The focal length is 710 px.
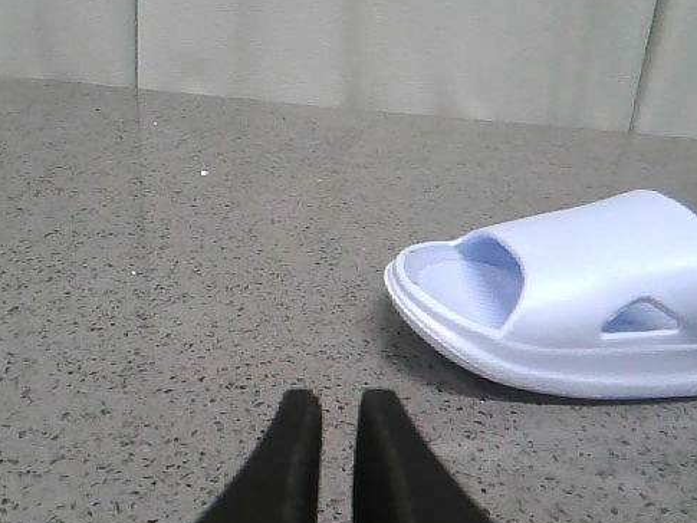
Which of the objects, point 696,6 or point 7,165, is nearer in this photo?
point 7,165

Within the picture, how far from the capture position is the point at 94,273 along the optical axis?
320mm

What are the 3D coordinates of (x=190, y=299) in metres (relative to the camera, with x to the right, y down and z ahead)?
(-0.069, 0.016, 0.308)

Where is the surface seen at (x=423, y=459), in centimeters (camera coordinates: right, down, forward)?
(0.9, 2.5, 9.1)

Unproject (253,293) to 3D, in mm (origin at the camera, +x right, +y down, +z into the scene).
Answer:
(-43, 14, 318)

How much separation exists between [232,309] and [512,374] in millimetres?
120

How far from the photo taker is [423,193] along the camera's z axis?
0.45 metres

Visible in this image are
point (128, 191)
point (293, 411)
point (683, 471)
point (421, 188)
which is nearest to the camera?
point (293, 411)

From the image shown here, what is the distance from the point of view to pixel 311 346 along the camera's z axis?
285 mm

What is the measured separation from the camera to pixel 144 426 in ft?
0.77

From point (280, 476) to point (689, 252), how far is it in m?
0.23

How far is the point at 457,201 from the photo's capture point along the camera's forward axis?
0.45m

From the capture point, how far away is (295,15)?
590 millimetres

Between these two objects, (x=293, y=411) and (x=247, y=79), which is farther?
(x=247, y=79)

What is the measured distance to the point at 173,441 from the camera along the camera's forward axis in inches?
9.03

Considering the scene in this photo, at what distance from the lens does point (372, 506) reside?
0.09m

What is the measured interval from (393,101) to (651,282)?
0.41 meters

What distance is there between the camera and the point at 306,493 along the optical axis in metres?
0.08

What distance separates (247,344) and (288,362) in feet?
0.07

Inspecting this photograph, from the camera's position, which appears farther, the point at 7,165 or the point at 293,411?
the point at 7,165

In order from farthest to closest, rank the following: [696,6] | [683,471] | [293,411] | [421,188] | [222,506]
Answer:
[696,6] > [421,188] > [683,471] > [293,411] > [222,506]

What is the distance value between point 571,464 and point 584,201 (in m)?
0.26

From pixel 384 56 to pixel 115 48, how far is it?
9.05 inches
